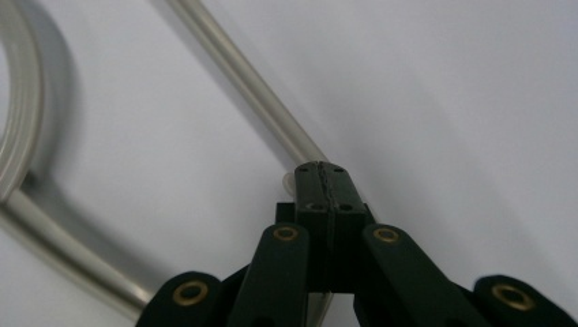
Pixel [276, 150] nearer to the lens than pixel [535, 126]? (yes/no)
Yes.
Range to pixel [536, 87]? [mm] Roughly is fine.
Roughly 158 millimetres.
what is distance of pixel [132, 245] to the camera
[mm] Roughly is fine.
Roughly 96 millimetres.
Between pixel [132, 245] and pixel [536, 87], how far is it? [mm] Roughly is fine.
Roughly 206 millimetres.
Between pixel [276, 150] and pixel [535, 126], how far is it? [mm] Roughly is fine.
Roughly 137 millimetres.
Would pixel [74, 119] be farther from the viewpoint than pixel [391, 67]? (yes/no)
No.
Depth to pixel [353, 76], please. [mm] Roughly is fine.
Roughly 142 millimetres.
